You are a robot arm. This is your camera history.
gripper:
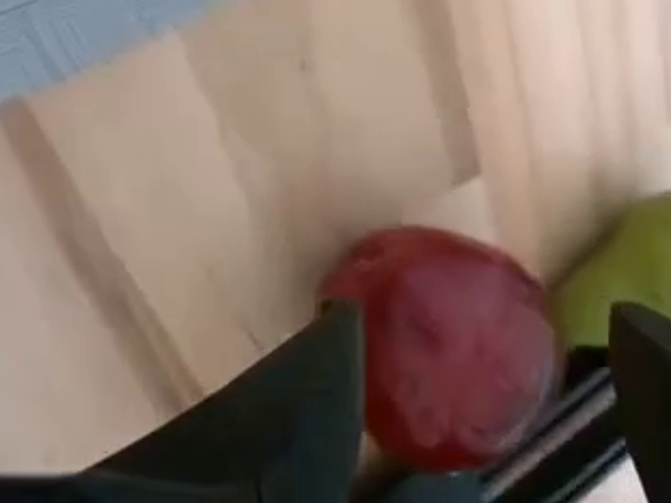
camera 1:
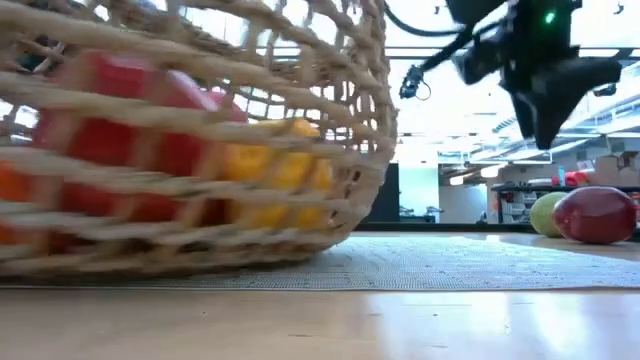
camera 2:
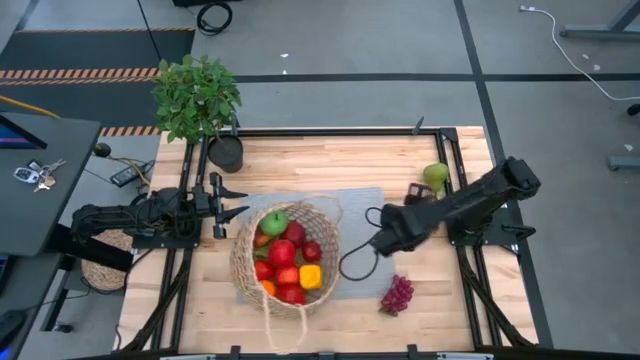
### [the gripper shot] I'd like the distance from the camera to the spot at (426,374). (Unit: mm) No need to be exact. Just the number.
210

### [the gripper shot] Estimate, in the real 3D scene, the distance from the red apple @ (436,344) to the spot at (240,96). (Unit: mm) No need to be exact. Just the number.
97

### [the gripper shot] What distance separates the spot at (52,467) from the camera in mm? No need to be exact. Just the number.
237

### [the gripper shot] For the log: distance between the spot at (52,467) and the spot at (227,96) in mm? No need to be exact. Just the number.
129

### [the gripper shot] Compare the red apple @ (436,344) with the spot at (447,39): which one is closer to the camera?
red apple @ (436,344)

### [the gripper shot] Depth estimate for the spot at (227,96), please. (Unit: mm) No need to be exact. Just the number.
216

